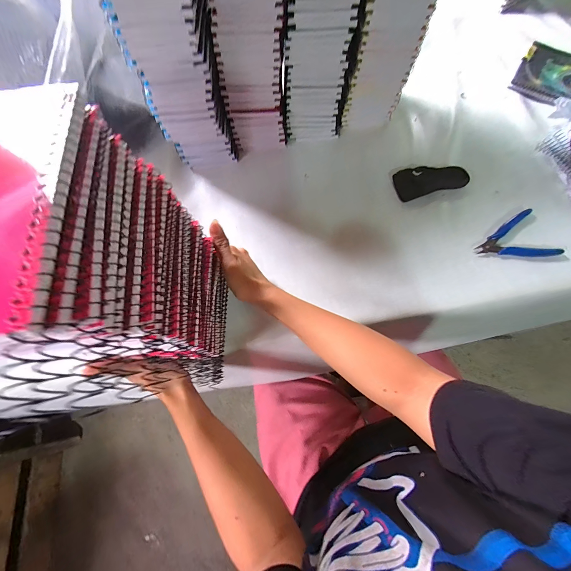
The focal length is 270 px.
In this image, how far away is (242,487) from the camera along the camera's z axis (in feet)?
0.959

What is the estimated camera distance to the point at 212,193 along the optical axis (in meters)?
0.461

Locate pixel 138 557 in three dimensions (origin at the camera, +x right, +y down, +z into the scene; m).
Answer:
(-0.495, 0.915, 0.909)

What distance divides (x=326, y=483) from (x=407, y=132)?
68.0cm

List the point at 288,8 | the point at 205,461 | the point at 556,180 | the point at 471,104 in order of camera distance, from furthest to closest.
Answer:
the point at 471,104 > the point at 556,180 > the point at 288,8 > the point at 205,461

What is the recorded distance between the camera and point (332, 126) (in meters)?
0.483

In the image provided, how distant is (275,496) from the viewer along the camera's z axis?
30.8 centimetres

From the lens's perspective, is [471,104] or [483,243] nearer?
[483,243]

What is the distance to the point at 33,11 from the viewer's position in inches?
15.18

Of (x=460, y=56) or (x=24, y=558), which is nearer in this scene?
(x=460, y=56)

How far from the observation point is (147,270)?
0.578 feet

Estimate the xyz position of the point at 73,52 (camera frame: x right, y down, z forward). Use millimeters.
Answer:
(-307, -336, 390)

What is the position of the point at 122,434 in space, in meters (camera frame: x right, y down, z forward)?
(-0.622, 0.571, 1.033)

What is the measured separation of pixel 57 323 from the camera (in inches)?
4.07

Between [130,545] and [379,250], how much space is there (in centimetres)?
126.4

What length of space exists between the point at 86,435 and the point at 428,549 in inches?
49.39

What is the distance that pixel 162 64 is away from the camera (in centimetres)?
33.3

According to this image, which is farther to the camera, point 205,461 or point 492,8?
point 492,8

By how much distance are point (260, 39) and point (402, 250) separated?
0.350 meters

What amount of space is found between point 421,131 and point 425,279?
0.294 metres

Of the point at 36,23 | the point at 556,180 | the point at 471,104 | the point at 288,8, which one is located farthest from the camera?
the point at 471,104

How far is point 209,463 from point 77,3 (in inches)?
25.46

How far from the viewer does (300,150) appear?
508 mm
